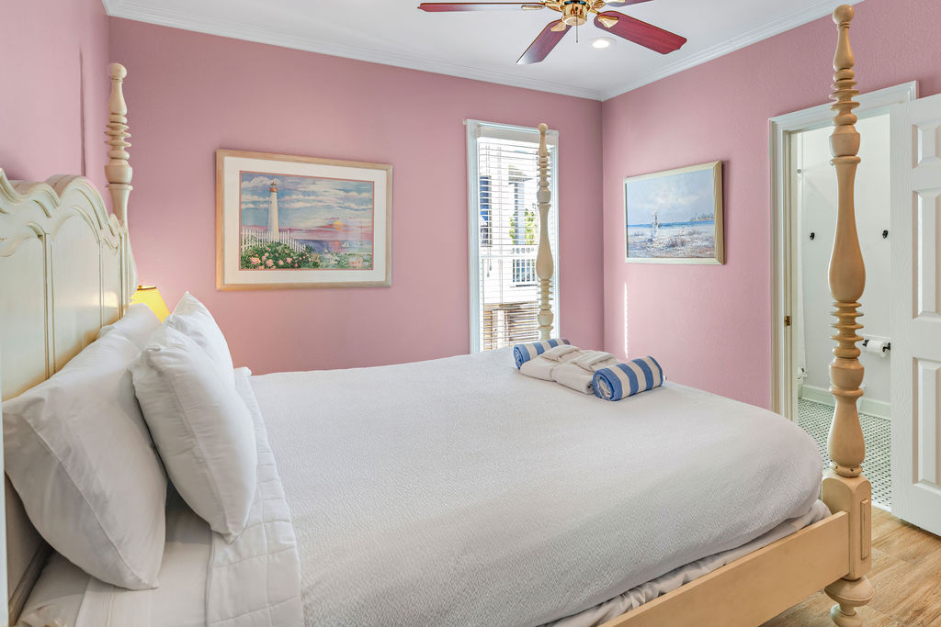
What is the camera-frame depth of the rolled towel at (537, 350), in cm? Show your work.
Edges: (516, 366), (567, 340)
Physical size parallel to the image plane ≈ 31.0 cm
Size in the image = √((567 - 516)² + (366 - 340)²) = 57 px
Focal length ≈ 440 px
Depth = focal length · physical size / size in the image = 440 · 31.0 / 57 = 239.3 cm
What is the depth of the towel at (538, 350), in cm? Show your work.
Edges: (515, 365), (566, 339)
Physical size parallel to the image plane ≈ 30.7 cm
Size in the image = √((566 - 515)² + (365 - 339)²) = 57 px
Depth = focal length · physical size / size in the image = 440 · 30.7 / 57 = 237.0 cm
